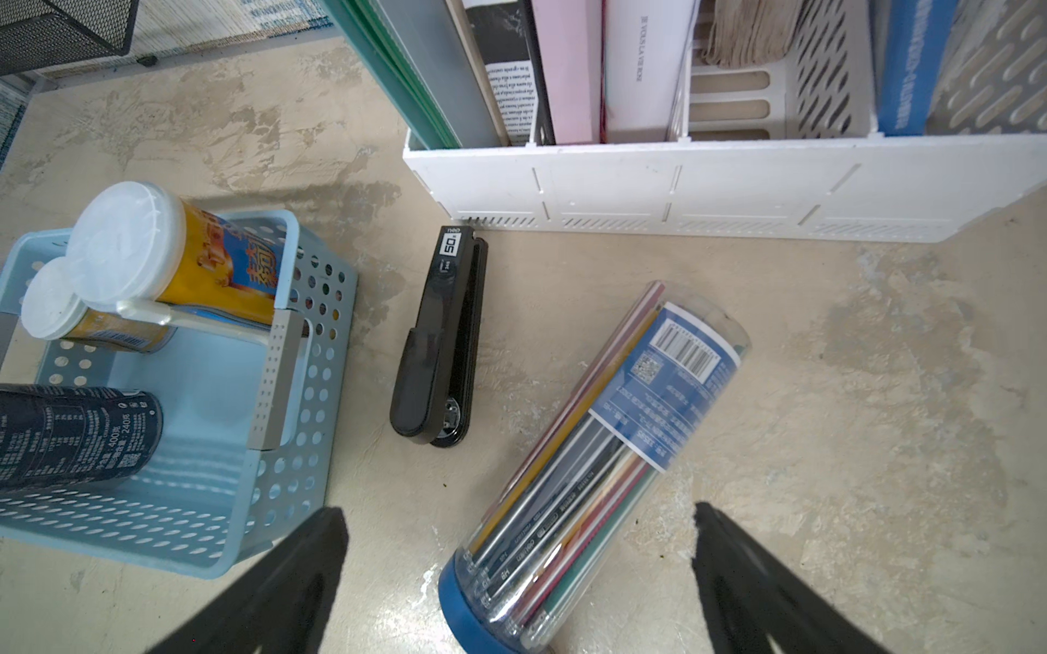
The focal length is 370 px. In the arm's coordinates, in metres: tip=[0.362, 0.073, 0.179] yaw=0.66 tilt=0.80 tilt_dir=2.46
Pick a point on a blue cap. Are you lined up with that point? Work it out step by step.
Blue cap: pixel (470, 632)
Going straight down, the gripper lands at: (564, 490)
Error right in the image: about -0.046 m
Error up in the image: about -0.061 m
Image right, in the arm's axes = (cos(yaw), sin(yaw)) = (cos(0.66), sin(0.66)) = (0.790, 0.613)
Image up, in the arm's axes = (-sin(yaw), cos(yaw)) = (-0.613, 0.790)
Move = error right * image right + error up * image up = -0.046 * (0.790, 0.613) + (-0.061) * (-0.613, 0.790) = (0.001, -0.076) m
New position = tip + move = (0.362, 0.073) + (0.001, -0.076) = (0.363, -0.003) m
Distance to move = sqrt(0.001^2 + (-0.076)^2) = 0.076 m
Lined up (within 0.02 m)? 0.076 >= 0.02, so no
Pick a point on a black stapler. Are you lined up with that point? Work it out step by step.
Black stapler: pixel (438, 362)
Going straight down, the gripper lands at: (564, 490)
Error right in the image: about -0.078 m
Error up in the image: about 0.068 m
Image right, in the arm's axes = (cos(yaw), sin(yaw)) = (cos(0.66), sin(0.66)) = (0.790, 0.613)
Image up, in the arm's axes = (-sin(yaw), cos(yaw)) = (-0.613, 0.790)
Move = error right * image right + error up * image up = -0.078 * (0.790, 0.613) + 0.068 * (-0.613, 0.790) = (-0.103, 0.006) m
New position = tip + move = (0.362, 0.073) + (-0.103, 0.006) = (0.259, 0.079) m
Distance to move = sqrt((-0.103)^2 + 0.006^2) = 0.103 m
Lined up (within 0.02 m)? 0.103 >= 0.02, so no
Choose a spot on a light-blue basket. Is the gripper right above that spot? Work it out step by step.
Light-blue basket: pixel (216, 498)
Going straight down, the gripper lands at: (564, 490)
Error right in the image: about -0.295 m
Error up in the image: about -0.020 m
Image right, in the arm's axes = (cos(yaw), sin(yaw)) = (cos(0.66), sin(0.66)) = (0.790, 0.613)
Image up, in the arm's axes = (-sin(yaw), cos(yaw)) = (-0.613, 0.790)
Move = error right * image right + error up * image up = -0.295 * (0.790, 0.613) + (-0.020) * (-0.613, 0.790) = (-0.221, -0.197) m
New position = tip + move = (0.362, 0.073) + (-0.221, -0.197) = (0.141, -0.124) m
Distance to move = sqrt((-0.221)^2 + (-0.197)^2) = 0.296 m
Lined up (within 0.02 m)? 0.296 >= 0.02, so no
